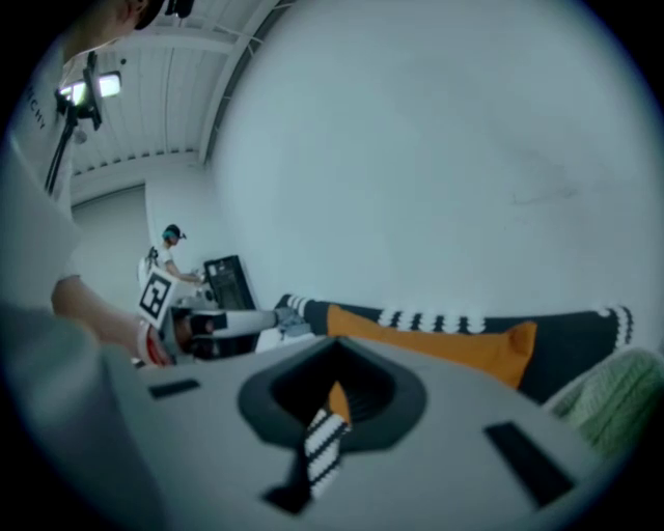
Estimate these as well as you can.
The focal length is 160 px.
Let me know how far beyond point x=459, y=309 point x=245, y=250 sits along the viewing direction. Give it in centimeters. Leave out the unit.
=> 104.1
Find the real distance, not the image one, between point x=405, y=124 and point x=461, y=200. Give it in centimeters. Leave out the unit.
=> 25.6
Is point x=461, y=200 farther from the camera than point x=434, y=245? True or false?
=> false
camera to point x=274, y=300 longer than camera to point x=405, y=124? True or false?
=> true
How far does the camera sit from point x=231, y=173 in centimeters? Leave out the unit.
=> 126.3
